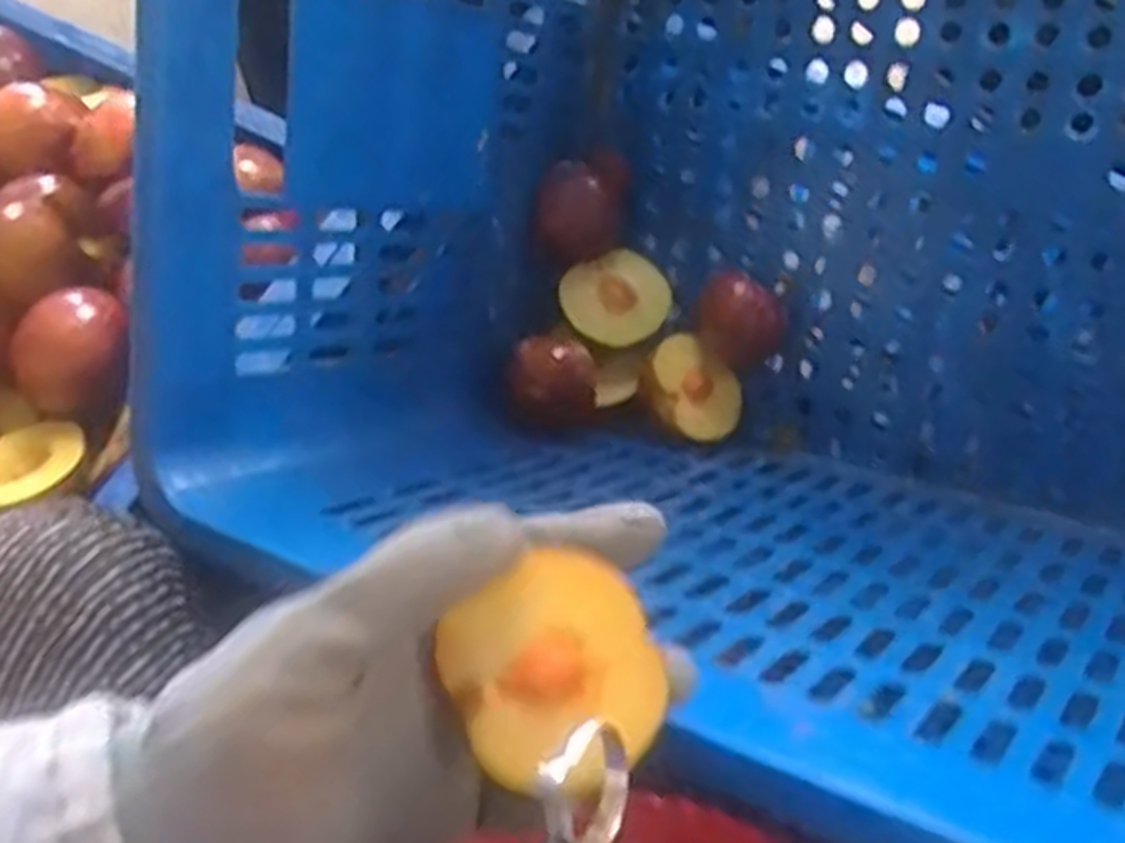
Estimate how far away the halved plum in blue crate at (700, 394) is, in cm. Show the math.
Opposite edges: (694, 335), (694, 441)
Actual size ≈ 5.9 cm
Apparent size = 441 - 335 = 106 px
Focal length ≈ 1100 px
Distance from the camera = focal length × actual size / apparent size = 1100 × 5.9 / 106 = 61.2 cm
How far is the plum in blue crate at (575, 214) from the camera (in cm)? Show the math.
Opposite edges: (568, 159), (568, 266)
Actual size ≈ 6.0 cm
Apparent size = 266 - 159 = 107 px
Distance from the camera = focal length × actual size / apparent size = 1100 × 6.0 / 107 = 61.7 cm
